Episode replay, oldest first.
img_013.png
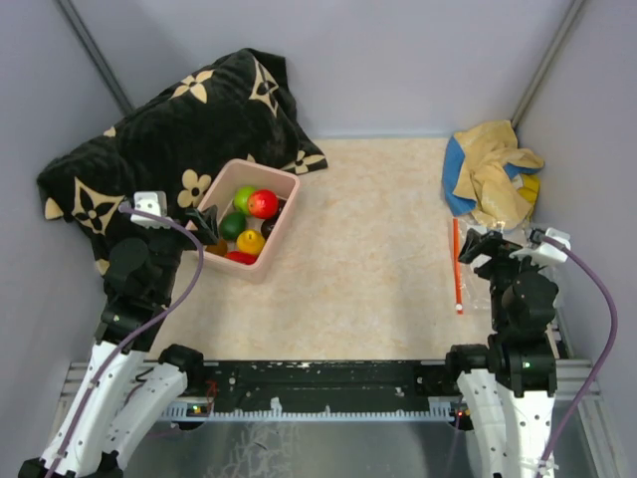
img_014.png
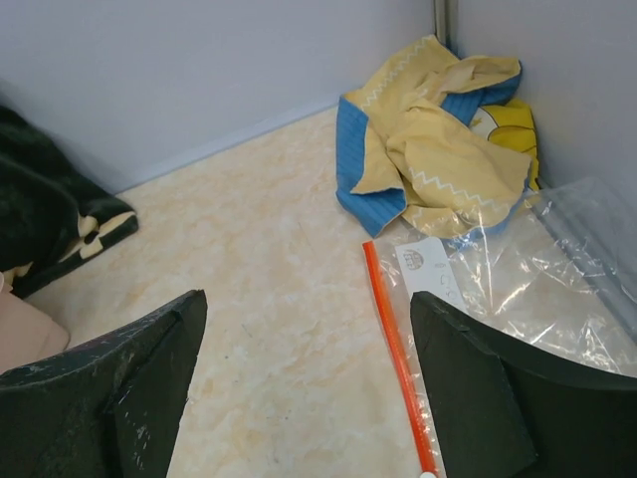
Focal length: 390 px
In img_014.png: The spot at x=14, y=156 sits 61 centimeters from the camera.
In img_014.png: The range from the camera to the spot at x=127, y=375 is 9 centimeters.
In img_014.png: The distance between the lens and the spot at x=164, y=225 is 64 centimeters.
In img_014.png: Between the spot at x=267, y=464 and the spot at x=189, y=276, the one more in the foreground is the spot at x=267, y=464.
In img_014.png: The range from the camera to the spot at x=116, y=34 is 57 centimeters.
